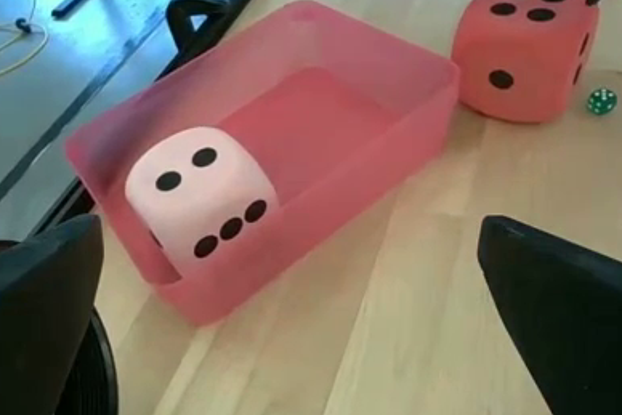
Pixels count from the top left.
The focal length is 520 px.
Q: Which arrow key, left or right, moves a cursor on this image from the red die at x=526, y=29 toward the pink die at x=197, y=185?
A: left
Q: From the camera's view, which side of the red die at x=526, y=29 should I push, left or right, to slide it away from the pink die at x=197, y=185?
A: left
